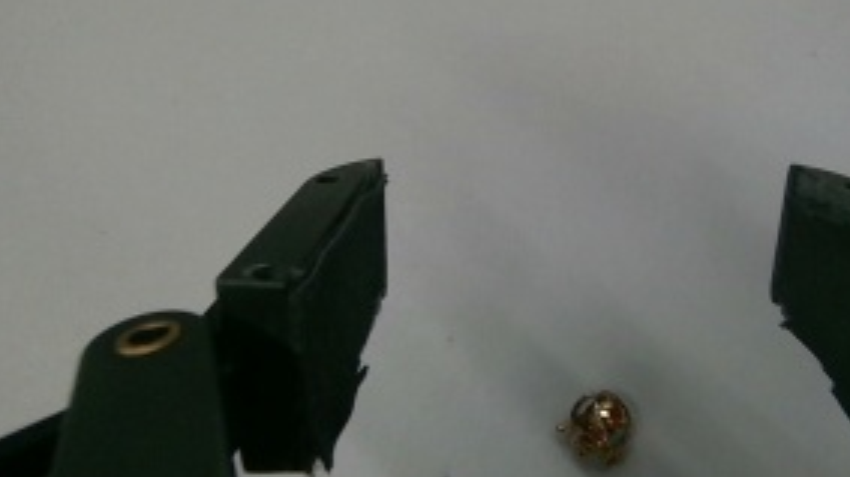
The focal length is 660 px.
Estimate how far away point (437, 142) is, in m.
0.166
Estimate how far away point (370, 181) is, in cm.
9.4
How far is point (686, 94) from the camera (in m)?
0.167
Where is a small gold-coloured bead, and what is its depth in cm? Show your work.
Location: (596, 427)
Edges: (574, 404), (625, 455)
Size in the image = √((625 − 574)² + (455 − 404)²) = 72 px
True size ≈ 1.3 cm
Distance = focal length × true size ÷ size in the image = 660 × 1.3 ÷ 72 = 11.9 cm
